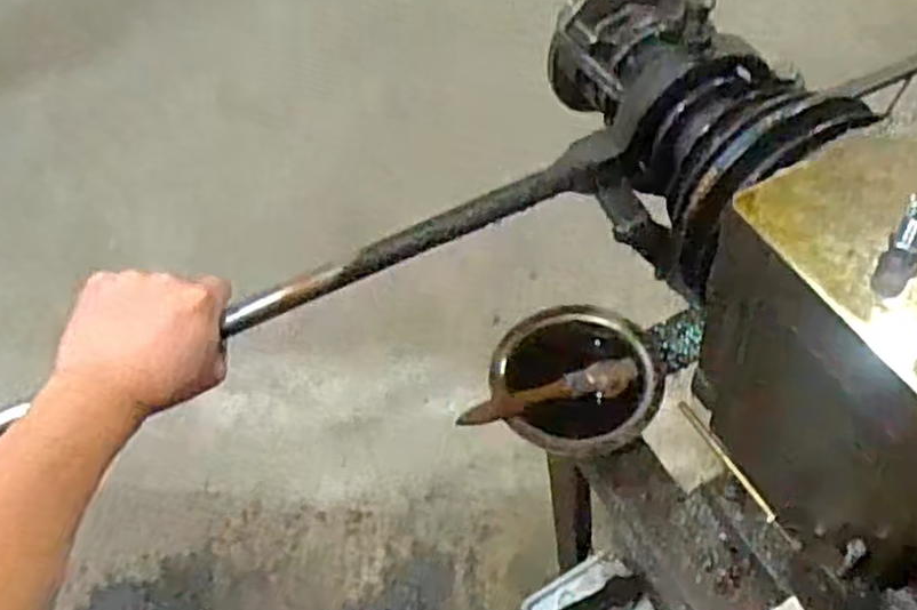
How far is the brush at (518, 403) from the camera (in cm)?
65.9
